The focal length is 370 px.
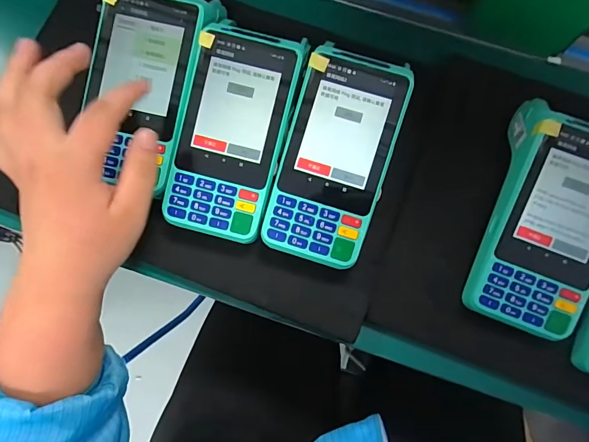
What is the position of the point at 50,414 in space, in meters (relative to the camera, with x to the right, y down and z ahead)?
(-0.144, 0.114, 0.220)

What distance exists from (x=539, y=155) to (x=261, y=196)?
19.5 cm

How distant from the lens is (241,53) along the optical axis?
10.47 inches

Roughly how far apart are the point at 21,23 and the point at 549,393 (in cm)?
55.4

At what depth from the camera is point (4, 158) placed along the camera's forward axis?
8.80 inches

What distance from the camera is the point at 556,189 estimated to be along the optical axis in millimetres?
260

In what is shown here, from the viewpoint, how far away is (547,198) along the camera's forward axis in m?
0.260

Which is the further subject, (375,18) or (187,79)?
(375,18)

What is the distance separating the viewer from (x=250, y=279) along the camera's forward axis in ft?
0.954

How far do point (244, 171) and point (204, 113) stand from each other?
5.1cm

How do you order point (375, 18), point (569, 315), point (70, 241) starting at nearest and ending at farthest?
point (70, 241) → point (569, 315) → point (375, 18)

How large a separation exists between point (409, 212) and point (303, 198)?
0.095 m

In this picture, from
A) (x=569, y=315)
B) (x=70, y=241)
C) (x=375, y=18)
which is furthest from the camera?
(x=375, y=18)

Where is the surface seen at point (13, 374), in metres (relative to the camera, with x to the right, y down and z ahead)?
(-0.168, 0.091, 0.223)

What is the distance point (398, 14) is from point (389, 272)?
10.08 inches

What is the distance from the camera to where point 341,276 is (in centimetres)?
28.9

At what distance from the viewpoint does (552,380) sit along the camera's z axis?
0.280 m

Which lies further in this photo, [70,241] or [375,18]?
[375,18]

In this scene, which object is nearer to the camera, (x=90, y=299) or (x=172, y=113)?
(x=90, y=299)

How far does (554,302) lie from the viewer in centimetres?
26.2

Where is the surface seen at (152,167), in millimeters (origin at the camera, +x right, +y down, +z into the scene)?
(-87, -33, 228)

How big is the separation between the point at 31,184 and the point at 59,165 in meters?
0.024

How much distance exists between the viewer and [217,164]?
0.272m
